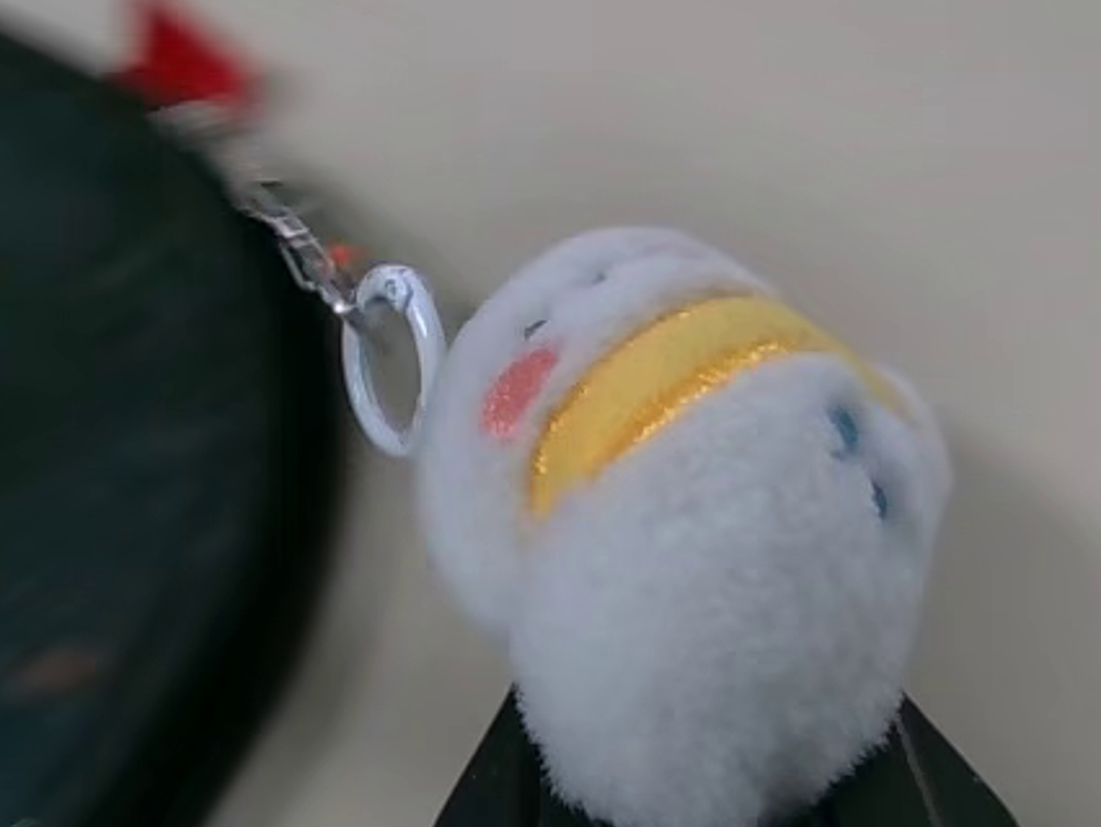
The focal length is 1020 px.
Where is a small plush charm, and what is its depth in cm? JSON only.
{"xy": [681, 494], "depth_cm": 6.5}
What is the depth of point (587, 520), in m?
0.068
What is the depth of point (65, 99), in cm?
15.4
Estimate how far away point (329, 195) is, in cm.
15.5
